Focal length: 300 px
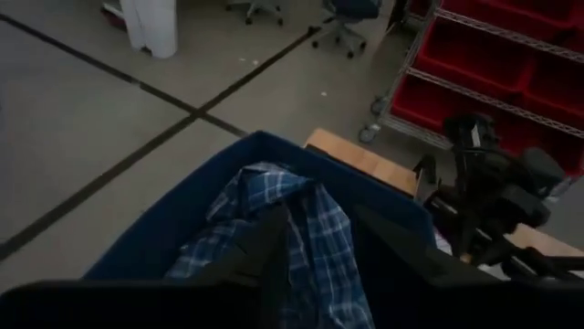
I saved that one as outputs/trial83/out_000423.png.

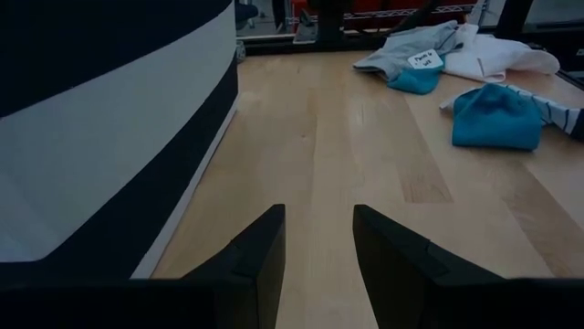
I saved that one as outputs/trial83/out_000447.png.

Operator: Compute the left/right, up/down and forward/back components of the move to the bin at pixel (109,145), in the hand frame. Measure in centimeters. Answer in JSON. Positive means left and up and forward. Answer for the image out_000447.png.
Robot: {"left_cm": 11.3, "up_cm": 1.2, "forward_cm": 6.1}
